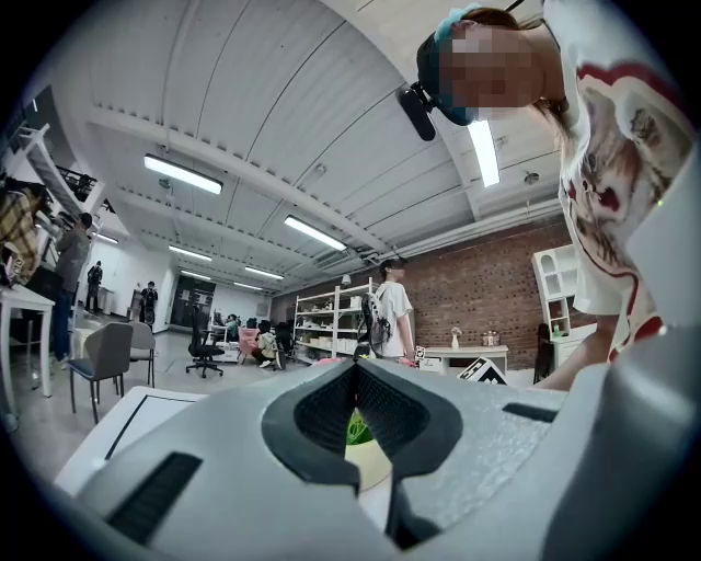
Report the depth value at pixel [380, 261]. Answer in m.
3.76
Work out whether pixel [365, 233] or pixel [242, 306] is the more distant one.
pixel [242, 306]
If I'm looking through this camera, how far away is pixel [261, 225] (m)?
3.13
Is pixel [346, 127] or is pixel [459, 178] the farther one from the camera?
pixel [459, 178]
Tell me the distance between pixel [204, 227] and pixel [459, 178]. Answer in m.
4.83
More than 2.1 m between the camera and pixel [204, 227]? (Y/N)
Y
Taking depth into account, what's the distance between pixel [365, 233] and pixel [261, 225] (m)?
2.18
Length of the straight line joining pixel [380, 261] and pixel [242, 306] (m)?
4.94
